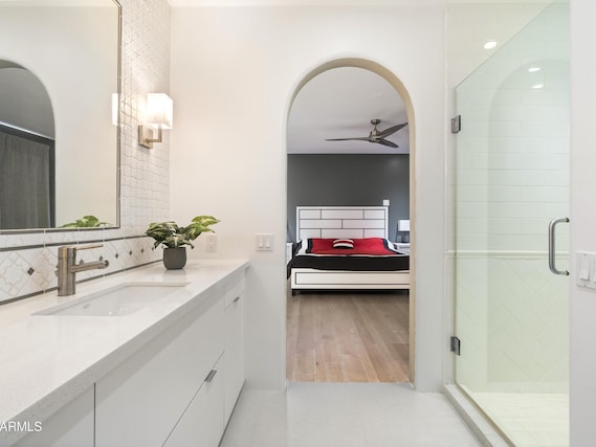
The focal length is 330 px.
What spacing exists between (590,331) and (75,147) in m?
1.94

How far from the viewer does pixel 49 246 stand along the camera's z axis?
127 centimetres

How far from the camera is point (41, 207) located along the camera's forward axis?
47.9 inches

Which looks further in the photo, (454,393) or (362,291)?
(362,291)

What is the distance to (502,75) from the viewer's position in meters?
1.93

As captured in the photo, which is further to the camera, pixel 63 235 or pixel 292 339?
pixel 292 339

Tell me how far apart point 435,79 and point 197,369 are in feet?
7.34

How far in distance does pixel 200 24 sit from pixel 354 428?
270cm

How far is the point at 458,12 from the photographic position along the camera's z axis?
2.23 metres

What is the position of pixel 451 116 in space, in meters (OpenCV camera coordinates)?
(1.03, -0.72, 2.23)

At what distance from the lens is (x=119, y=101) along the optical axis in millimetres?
1733

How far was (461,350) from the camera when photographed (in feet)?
7.08

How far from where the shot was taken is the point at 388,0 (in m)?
2.23

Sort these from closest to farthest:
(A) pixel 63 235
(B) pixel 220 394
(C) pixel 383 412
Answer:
(A) pixel 63 235 → (B) pixel 220 394 → (C) pixel 383 412

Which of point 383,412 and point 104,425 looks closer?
point 104,425

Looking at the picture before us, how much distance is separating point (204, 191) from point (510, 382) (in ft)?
7.23

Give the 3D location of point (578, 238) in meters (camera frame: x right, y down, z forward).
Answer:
(0.87, 0.05, 1.03)

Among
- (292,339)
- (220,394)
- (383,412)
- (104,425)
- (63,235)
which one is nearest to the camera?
(104,425)

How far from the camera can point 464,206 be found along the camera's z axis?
2.18 m

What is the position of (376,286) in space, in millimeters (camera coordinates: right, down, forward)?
(1210, 967, 5135)

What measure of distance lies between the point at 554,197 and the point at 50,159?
2.22m

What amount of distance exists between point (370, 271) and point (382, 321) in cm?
136

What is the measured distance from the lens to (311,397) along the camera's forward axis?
2.16m
